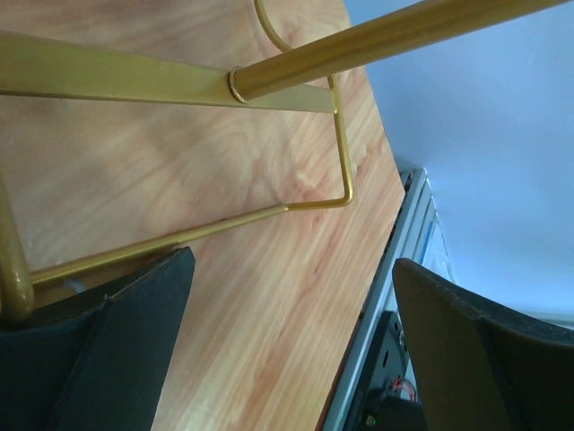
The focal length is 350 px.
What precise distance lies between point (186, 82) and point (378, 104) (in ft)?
1.181

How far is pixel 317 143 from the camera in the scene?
0.247 m

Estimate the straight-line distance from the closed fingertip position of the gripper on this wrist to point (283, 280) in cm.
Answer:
6.1

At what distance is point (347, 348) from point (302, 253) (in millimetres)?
104

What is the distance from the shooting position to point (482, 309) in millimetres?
90

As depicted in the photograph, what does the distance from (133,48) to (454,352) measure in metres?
0.154

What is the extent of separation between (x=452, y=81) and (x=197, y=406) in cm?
38.6

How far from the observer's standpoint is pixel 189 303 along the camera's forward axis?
0.501 ft

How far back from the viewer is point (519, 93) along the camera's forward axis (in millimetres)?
357

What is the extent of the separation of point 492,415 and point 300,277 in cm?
15.2

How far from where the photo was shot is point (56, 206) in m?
0.112

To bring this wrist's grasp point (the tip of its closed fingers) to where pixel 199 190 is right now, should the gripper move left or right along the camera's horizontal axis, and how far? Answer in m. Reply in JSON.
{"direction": "left", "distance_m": 0.042}

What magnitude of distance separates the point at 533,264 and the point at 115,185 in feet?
1.795

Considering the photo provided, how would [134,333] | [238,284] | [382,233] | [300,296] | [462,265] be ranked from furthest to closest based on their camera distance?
[462,265], [382,233], [300,296], [238,284], [134,333]

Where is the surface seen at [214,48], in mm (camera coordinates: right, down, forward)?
(-38, -84, 172)

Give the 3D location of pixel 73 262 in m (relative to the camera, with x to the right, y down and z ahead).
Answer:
(-0.073, 0.015, 0.116)

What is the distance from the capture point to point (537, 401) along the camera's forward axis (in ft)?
0.204

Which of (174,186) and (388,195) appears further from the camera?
(388,195)

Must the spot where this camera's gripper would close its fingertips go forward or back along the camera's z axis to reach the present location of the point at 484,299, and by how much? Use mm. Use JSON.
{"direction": "back", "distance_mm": 50}

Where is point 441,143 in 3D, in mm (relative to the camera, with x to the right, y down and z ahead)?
(183, -93, 429)

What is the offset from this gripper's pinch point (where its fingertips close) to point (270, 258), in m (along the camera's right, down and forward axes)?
(-0.012, 0.004, 0.050)

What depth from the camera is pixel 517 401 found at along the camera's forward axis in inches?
2.63

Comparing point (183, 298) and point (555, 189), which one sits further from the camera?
point (555, 189)

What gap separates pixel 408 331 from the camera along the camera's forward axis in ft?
0.421

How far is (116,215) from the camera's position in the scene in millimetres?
128

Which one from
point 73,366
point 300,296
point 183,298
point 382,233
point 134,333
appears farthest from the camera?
point 382,233

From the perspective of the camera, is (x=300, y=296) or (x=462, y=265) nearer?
(x=300, y=296)
